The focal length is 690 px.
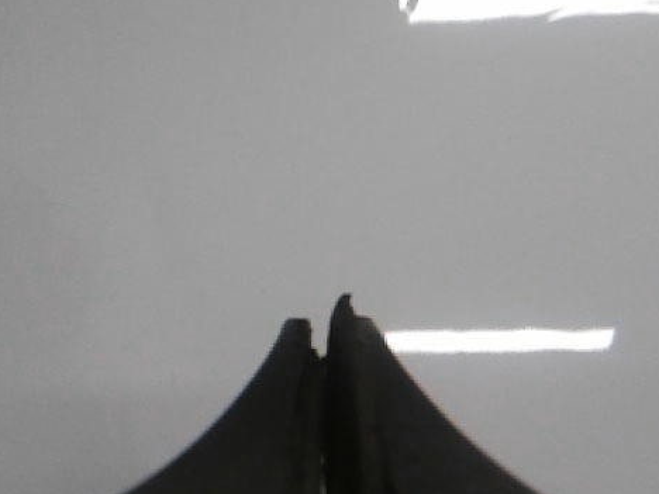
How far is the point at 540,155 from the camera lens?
450 mm

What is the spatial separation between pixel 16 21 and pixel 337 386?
1.486ft

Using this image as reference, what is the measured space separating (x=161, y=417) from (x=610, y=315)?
28.3 centimetres

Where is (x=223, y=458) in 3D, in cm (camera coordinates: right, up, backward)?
(-1.1, -2.3, -7.6)

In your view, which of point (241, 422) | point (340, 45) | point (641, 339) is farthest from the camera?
point (340, 45)

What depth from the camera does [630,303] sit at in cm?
43.5

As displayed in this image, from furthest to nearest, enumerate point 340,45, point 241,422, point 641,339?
point 340,45, point 641,339, point 241,422

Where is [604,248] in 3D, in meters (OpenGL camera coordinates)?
(0.175, -0.001, -0.441)

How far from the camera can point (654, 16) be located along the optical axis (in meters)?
0.463

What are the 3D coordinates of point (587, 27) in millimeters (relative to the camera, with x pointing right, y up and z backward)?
(175, 149, -463)

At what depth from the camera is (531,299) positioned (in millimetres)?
436

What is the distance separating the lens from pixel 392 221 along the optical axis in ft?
1.461

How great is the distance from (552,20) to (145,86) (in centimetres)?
28.0

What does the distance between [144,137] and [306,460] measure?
15.98 inches

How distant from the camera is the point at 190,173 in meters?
0.451

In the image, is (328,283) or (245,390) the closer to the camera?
(245,390)

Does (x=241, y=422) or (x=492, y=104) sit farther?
(x=492, y=104)

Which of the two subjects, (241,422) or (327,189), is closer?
(241,422)

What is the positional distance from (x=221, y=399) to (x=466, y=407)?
149 millimetres

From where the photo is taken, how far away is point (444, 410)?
0.427m

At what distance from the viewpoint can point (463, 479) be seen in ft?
0.241

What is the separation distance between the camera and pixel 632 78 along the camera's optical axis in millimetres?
457

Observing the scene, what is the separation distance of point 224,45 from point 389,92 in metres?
0.117
